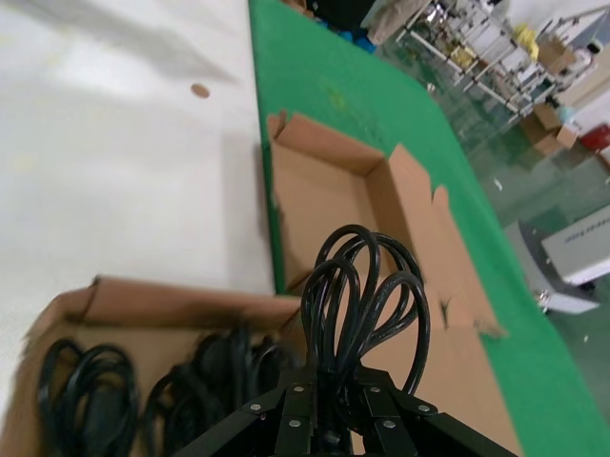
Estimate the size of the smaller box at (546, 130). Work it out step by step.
Real size ≈ 60.0 cm
Opposite edges: (530, 113), (562, 147)
Apparent size = √((562 − 530)² + (147 − 113)²) = 47 px
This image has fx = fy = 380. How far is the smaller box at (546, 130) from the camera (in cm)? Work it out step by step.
Distance = focal length × real size / apparent size = 380 × 60.0 / 47 = 485.1 cm
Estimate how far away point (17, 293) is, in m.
0.276
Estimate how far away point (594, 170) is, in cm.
585.4
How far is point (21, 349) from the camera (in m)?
0.259
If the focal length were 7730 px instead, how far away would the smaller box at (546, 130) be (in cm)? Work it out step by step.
Distance = focal length × real size / apparent size = 7730 × 60.0 / 47 = 9868.1 cm
